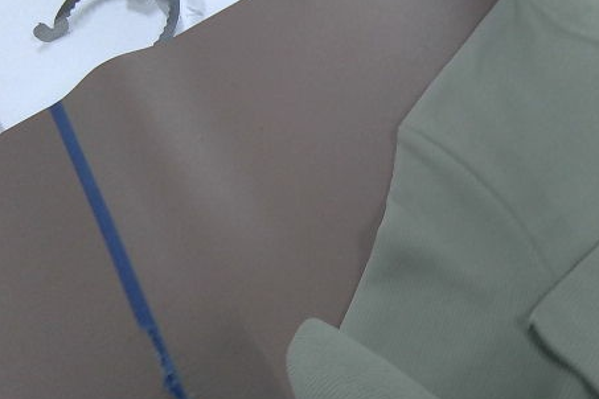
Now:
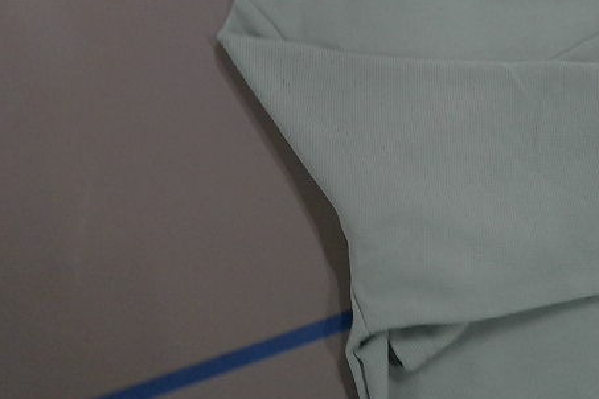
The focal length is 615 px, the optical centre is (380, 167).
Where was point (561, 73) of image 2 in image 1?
out of view
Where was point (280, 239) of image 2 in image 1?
[529, 365]
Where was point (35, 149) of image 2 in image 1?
[267, 338]
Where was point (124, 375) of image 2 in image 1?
out of view
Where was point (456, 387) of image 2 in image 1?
out of view
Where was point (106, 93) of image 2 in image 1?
[312, 262]
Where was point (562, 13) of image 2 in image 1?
out of view
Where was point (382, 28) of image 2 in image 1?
[548, 115]
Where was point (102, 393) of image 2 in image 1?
out of view
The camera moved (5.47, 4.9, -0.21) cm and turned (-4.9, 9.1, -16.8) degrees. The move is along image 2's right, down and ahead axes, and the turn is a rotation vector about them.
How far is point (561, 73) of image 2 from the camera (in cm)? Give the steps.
In image 1: out of view, so can't triangulate
Depth by eye ≈ 42.2 cm
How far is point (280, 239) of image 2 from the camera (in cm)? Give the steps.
In image 1: (529, 365)
Lens distortion: small
With the camera's turn undone = (529, 365) rotated by (4.9, -9.1, 16.8) degrees = (375, 325)
Shift in x = 375 − 280 = 95 px
Pixels from centre = 375 − 380 = -5 px
Depth = (focal length × move right − pixels from centre × move ahead) ÷ shift = (615 × 5.47 − (-5) × (-0.21)) ÷ 95 = (3364.05 − 1.05) ÷ 95 = 3363 ÷ 95 = 35.4 cm
